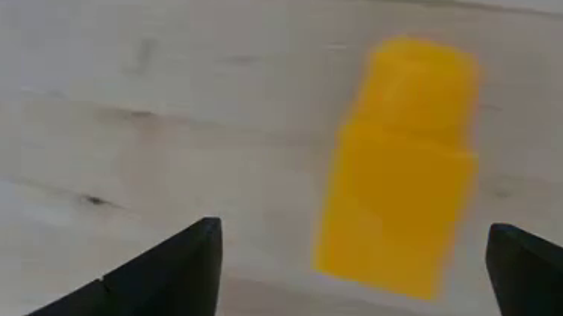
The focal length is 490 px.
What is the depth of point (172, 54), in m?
0.14
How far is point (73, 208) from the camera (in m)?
0.17
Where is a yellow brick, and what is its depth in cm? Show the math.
Location: (401, 167)
Endpoints: (336, 146), (471, 182)
Span in the image = √((471 - 336)² + (182 - 146)²) = 140 px
Physical span ≈ 3.1 cm
Distance = focal length · physical span / span in the image = 490 · 3.1 / 140 = 10.8 cm
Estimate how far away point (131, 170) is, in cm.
15.7
